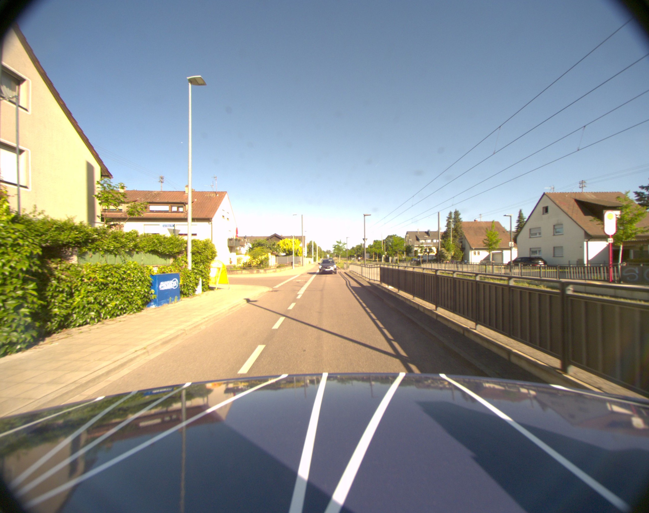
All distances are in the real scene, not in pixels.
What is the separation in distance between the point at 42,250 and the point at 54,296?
2.91ft

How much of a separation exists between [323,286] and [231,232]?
25760 millimetres

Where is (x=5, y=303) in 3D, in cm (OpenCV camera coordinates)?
(-482, 67, 343)

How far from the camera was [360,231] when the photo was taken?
48.0 m

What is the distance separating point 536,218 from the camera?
30709 mm

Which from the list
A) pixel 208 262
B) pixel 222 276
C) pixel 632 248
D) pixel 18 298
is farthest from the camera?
pixel 632 248

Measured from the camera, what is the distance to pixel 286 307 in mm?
7878

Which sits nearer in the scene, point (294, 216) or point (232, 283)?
point (232, 283)

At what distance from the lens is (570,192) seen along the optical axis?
29.1 m

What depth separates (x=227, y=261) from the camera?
3233 centimetres

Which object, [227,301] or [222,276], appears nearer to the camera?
[227,301]

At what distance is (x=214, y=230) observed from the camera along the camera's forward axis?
28.0m

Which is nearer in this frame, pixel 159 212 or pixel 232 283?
pixel 232 283

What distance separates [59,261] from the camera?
16.1ft

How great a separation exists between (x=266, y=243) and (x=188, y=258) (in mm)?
44209

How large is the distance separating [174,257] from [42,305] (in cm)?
462

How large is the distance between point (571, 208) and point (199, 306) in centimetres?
3954

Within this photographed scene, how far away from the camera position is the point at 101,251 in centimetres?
560

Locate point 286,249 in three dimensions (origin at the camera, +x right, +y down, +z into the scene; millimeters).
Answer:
(-9861, -2466, 57097)

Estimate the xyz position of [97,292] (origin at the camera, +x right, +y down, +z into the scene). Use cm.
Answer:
(-524, 78, 523)

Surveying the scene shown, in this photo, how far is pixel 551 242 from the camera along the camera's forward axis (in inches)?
1133

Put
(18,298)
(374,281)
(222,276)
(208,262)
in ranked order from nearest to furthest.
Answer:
(18,298), (208,262), (222,276), (374,281)

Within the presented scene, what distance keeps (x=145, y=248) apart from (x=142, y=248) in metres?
0.07
